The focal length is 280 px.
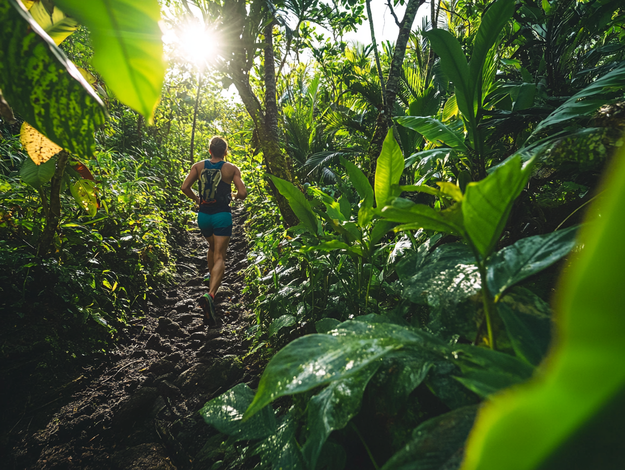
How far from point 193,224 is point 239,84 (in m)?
2.68

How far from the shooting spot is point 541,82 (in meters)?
1.85

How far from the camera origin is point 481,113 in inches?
47.9

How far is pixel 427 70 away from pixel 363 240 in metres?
2.56

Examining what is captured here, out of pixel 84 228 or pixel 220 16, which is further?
pixel 220 16

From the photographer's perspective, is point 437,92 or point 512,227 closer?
point 512,227

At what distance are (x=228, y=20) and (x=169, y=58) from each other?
3.00m

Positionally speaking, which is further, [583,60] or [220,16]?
[220,16]

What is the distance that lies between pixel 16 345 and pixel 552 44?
11.7 ft

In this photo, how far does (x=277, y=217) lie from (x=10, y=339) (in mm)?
2344

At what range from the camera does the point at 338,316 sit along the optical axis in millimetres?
1402

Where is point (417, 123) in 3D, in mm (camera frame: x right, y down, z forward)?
(504, -538, 1333)

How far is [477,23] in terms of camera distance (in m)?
3.28

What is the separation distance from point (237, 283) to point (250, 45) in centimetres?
241

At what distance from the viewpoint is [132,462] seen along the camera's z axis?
1053mm

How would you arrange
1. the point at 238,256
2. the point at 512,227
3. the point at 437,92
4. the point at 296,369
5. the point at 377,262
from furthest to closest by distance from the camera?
the point at 238,256 → the point at 437,92 → the point at 377,262 → the point at 512,227 → the point at 296,369

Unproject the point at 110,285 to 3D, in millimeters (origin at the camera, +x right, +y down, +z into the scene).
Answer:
(-1604, 402, 2205)

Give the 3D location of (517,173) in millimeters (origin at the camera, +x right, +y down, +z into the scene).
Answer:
(295, -89, 399)

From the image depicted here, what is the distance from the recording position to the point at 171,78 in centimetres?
707

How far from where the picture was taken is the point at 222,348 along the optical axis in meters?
1.91

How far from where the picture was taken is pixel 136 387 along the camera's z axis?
1554 mm

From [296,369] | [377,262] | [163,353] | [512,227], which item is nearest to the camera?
[296,369]

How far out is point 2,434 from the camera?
3.93ft
